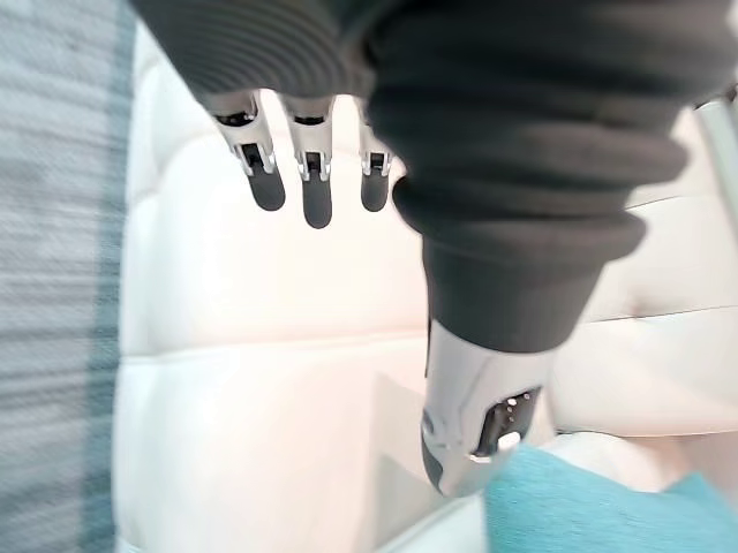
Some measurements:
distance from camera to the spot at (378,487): 293 mm
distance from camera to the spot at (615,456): 578 mm
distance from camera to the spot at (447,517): 339 mm
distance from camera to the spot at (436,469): 95 mm
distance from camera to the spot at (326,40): 60 mm
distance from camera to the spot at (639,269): 616 mm
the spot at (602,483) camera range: 239 mm
